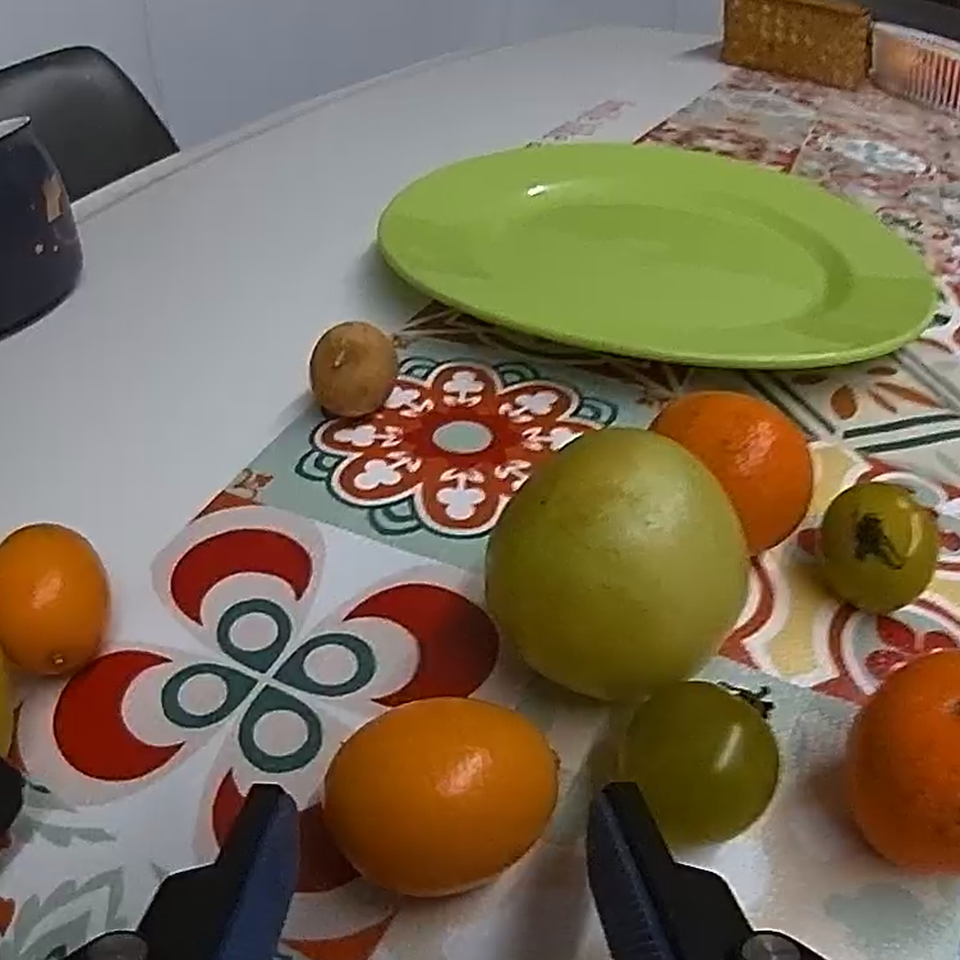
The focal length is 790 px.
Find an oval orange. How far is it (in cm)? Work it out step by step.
Location: (441, 795)
Edge pixels: (341, 852), (544, 736)
Span in pixels = √((544 - 341)² + (852 - 736)²) = 234 px
True span ≈ 3.6 cm
Depth = focal length × true span / span in pixels = 790 × 3.6 / 234 = 12.2 cm
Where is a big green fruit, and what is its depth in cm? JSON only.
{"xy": [618, 563], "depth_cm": 12.5}
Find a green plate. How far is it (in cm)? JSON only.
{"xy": [656, 256], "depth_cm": 28.7}
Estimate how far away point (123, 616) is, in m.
0.179
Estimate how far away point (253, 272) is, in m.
0.308
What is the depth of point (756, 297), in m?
0.261
